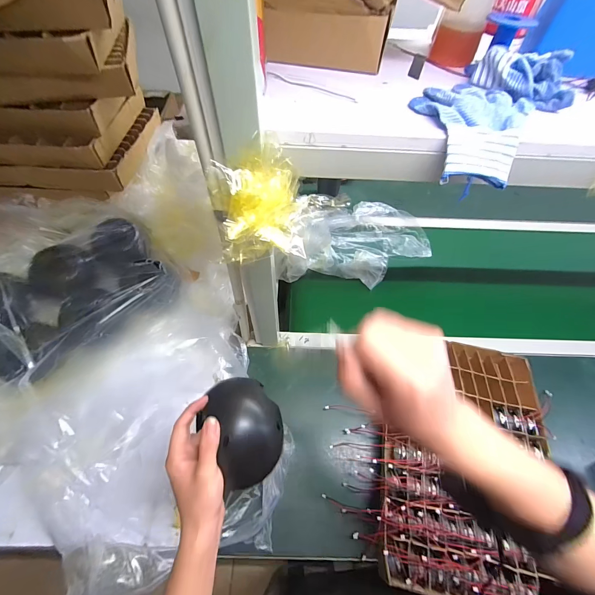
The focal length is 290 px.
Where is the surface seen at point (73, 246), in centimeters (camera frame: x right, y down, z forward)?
(-51.4, -11.8, 66.6)

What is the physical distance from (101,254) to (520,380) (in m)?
0.993

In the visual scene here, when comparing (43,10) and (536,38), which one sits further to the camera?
(43,10)

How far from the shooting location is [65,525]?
479mm

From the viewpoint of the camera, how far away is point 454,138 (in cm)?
33.0

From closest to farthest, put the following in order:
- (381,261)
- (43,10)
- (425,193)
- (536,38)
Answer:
(536,38), (43,10), (381,261), (425,193)

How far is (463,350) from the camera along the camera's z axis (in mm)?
676

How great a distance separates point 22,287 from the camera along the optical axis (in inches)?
24.53

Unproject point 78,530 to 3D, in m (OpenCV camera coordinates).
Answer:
(-0.359, 0.384, 0.476)

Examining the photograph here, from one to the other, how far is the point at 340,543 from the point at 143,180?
3.022ft

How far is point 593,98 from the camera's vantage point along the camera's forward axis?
0.404m

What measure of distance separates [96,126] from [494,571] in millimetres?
1096

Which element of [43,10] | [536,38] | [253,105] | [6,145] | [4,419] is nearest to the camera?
[253,105]

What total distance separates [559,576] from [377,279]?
0.676 meters

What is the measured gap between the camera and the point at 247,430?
351 millimetres

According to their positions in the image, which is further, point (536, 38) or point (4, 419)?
point (4, 419)

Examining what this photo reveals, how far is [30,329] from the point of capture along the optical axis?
593mm

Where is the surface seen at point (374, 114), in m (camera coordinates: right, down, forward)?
(0.095, -0.227, 0.359)

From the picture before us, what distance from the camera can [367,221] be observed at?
3.163 feet

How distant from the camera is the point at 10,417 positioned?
0.538 meters

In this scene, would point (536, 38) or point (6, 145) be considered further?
point (6, 145)

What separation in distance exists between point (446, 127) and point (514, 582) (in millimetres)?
694

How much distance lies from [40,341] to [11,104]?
464 mm
